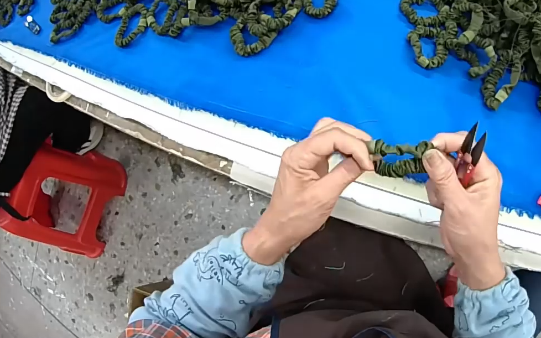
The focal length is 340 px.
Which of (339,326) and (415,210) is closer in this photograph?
(339,326)

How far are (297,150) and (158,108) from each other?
10.06 inches

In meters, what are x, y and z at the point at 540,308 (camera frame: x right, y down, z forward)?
(0.475, 0.285, 0.447)

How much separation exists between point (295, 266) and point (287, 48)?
0.335 meters

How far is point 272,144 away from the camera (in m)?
0.406

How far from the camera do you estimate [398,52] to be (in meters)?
0.408

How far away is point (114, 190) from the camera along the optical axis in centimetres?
129.1

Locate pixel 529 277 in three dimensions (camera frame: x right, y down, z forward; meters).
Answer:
(0.424, 0.205, 0.437)

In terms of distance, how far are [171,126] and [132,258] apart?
1.036m

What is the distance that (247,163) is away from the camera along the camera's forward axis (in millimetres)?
408

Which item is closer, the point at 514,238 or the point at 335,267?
the point at 514,238

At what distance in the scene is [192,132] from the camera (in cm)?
43.4

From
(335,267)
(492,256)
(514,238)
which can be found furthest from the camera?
(335,267)

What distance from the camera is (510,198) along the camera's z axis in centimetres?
33.4

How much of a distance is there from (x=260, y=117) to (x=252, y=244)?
0.171m

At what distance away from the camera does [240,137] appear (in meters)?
0.418

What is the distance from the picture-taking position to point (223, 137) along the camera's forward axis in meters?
0.423

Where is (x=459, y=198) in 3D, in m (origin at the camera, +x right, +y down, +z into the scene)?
(0.149, 0.027, 0.242)

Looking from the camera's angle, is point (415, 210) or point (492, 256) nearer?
point (492, 256)

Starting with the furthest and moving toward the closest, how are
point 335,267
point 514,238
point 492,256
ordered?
point 335,267, point 514,238, point 492,256

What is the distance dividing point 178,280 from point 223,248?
0.257 feet

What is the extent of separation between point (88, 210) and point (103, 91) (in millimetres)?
886

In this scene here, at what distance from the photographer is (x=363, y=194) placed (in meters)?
0.368
